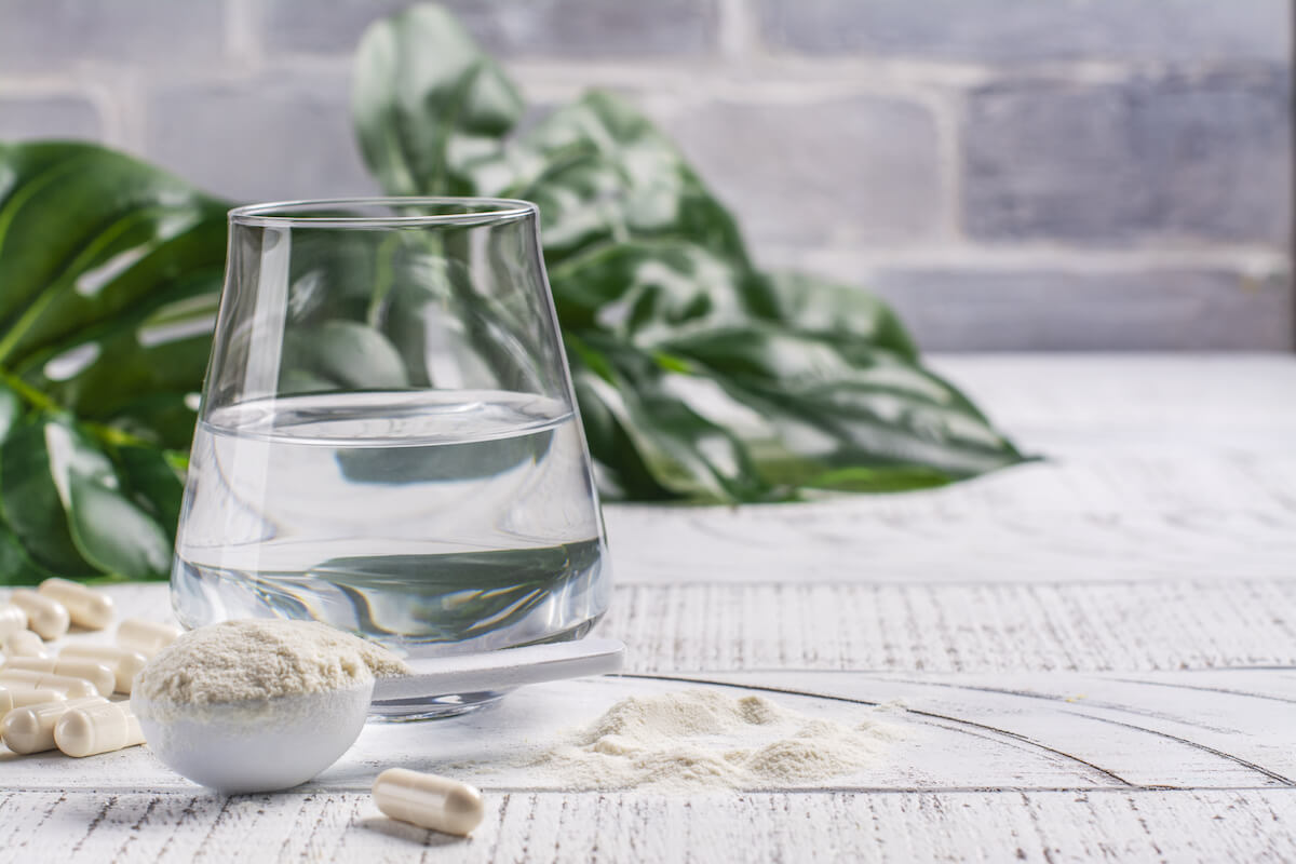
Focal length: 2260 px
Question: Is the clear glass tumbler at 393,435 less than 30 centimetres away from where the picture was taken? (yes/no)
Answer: no

